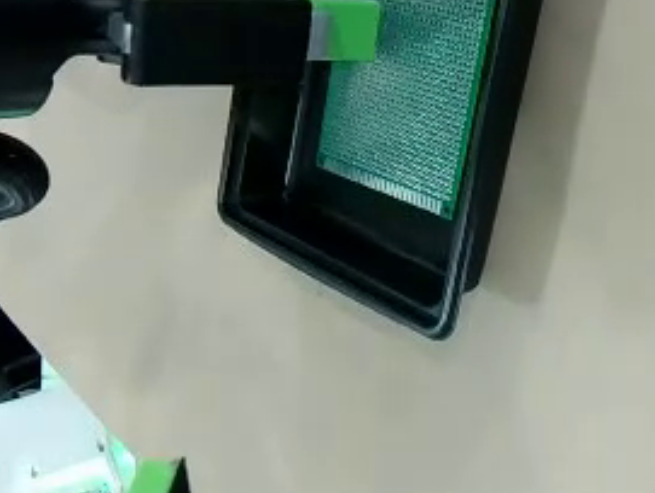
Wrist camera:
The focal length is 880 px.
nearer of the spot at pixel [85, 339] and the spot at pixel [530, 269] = the spot at pixel [530, 269]
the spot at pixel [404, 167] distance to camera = 34 centimetres
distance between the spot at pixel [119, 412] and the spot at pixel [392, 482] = 25 centimetres
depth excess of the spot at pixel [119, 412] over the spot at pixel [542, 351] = 26 centimetres
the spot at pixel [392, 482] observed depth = 36 centimetres
